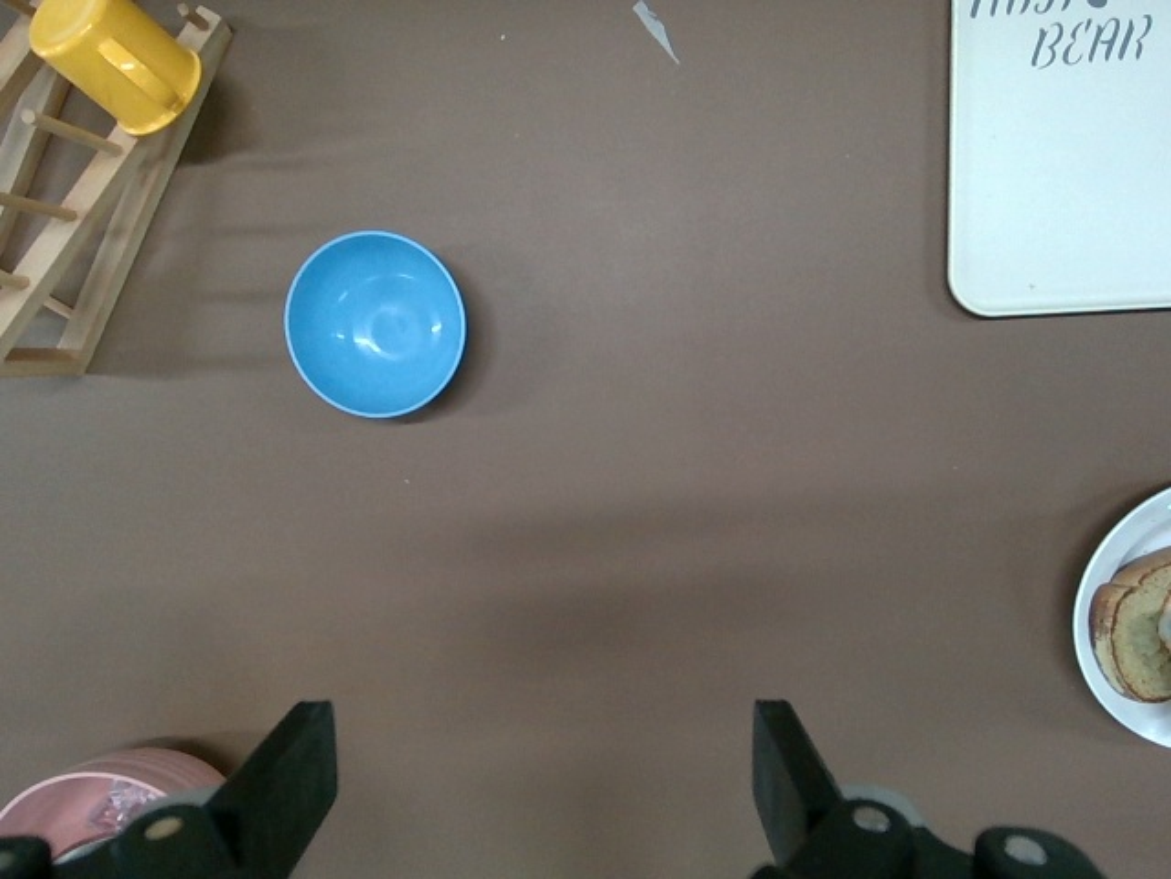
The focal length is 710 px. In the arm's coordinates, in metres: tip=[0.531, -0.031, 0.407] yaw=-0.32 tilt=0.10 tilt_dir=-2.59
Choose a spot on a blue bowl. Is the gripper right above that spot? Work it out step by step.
Blue bowl: at (376, 321)
Where the gripper would land: (611, 440)
Gap right in the picture: about -0.181 m
Gap up in the picture: about 0.099 m
Picture right, in the arm's axes = (cos(yaw), sin(yaw)) = (cos(-0.32), sin(-0.32)) = (0.949, -0.315)
Picture up, in the arm's axes = (-sin(yaw), cos(yaw)) = (0.315, 0.949)
Move = gap right * picture right + gap up * picture up = -0.181 * (0.949, -0.315) + 0.099 * (0.315, 0.949) = (-0.141, 0.151) m
Goal = tip + move = (0.531, -0.031) + (-0.141, 0.151) = (0.390, 0.120) m
Length of the move = sqrt((-0.141)^2 + 0.151^2) = 0.207 m
Lined up (within 0.02 m)? 0.207 >= 0.02, so no
